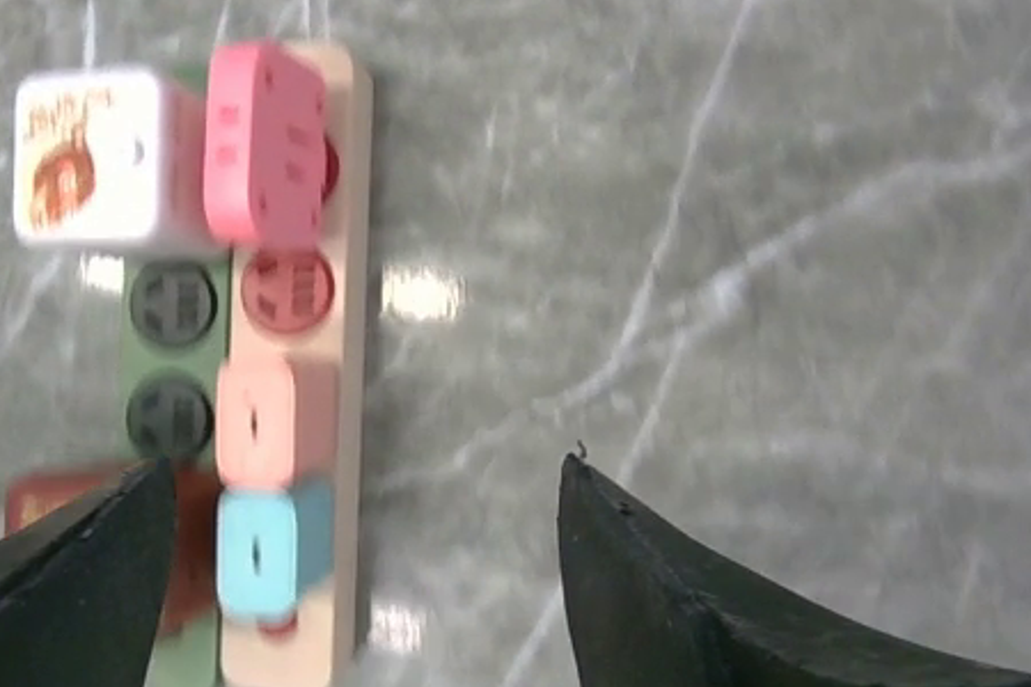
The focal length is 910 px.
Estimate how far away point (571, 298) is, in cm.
34.6
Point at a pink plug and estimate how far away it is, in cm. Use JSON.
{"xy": [266, 143], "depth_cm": 28.9}
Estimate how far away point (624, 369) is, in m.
0.341
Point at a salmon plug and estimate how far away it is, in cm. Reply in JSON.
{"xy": [273, 417], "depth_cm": 29.5}
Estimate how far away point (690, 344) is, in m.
0.336
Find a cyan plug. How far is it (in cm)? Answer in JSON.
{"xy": [269, 548], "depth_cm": 29.7}
